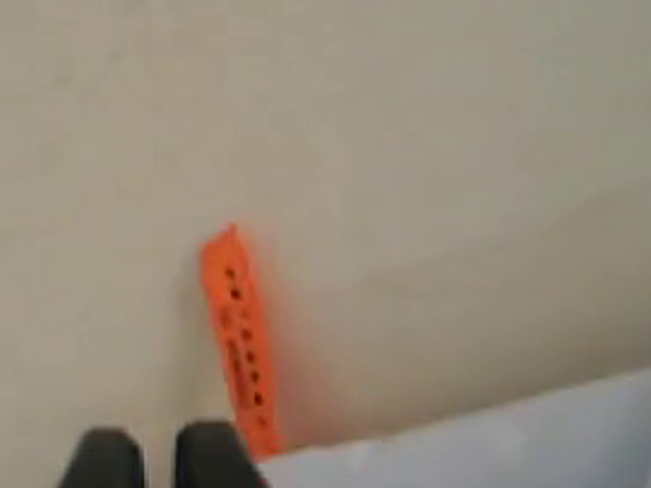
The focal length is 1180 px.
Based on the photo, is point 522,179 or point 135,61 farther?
point 135,61

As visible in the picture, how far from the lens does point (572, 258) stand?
8.72 inches

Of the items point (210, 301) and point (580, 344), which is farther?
point (210, 301)

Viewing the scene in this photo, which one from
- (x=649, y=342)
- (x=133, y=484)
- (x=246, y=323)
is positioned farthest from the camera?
(x=246, y=323)

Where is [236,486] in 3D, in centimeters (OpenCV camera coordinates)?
(-0.8, 2.1, 10.3)

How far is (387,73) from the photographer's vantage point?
0.795 feet

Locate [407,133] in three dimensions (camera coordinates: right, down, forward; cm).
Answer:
(1.6, -2.2, 23.9)

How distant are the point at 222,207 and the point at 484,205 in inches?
2.39

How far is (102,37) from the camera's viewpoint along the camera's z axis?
27.9 cm

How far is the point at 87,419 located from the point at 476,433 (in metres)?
0.111

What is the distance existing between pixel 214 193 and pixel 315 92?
33mm

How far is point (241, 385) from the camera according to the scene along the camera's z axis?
9.95 inches

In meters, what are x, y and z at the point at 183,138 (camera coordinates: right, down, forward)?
(-0.032, -0.024, 0.267)

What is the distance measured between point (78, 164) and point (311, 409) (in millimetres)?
86

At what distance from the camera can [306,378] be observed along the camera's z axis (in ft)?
0.813

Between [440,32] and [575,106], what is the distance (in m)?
0.031

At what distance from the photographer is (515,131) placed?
0.748 ft

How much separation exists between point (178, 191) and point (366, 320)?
0.184 feet

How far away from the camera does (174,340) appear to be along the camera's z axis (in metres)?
0.267

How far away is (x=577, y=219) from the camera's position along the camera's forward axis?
222 mm

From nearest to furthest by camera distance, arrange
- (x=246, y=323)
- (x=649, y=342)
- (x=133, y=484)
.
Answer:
1. (x=133, y=484)
2. (x=649, y=342)
3. (x=246, y=323)

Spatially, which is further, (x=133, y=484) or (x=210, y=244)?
(x=210, y=244)

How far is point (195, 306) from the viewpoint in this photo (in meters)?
0.264
